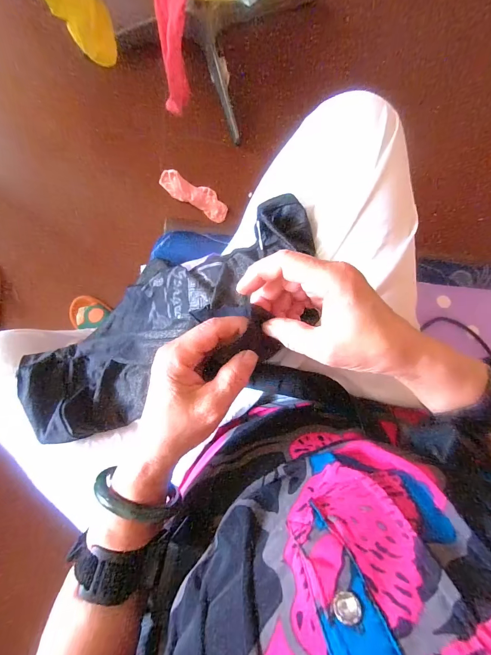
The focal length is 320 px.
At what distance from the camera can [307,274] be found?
0.711 feet

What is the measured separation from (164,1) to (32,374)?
54.2 centimetres

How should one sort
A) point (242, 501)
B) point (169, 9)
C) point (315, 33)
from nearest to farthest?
point (242, 501)
point (169, 9)
point (315, 33)

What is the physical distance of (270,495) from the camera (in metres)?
0.240

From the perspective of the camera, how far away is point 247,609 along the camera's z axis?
17.5 cm

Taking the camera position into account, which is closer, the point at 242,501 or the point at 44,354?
the point at 242,501

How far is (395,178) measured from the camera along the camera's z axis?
12.38 inches

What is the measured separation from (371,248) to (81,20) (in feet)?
2.002

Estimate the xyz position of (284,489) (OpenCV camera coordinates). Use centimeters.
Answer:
(3.0, 12.3, 24.3)

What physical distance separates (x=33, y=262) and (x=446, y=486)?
1019 mm

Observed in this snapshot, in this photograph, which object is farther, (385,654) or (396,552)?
(396,552)

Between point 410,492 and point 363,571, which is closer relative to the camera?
point 363,571

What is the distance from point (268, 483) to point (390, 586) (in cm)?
11.2

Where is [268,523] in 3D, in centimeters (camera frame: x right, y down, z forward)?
(1.6, 13.6, 22.3)

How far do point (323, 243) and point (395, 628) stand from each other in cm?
27.5

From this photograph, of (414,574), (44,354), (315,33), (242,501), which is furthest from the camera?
(315,33)

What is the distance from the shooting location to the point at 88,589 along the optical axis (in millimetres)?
222

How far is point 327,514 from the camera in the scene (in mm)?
194

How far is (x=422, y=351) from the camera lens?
0.727ft

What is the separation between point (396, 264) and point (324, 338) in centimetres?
15.3

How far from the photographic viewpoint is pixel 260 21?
31.03 inches

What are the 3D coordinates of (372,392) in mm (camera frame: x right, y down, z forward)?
(125, 64, 315)

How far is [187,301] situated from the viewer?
1.158ft
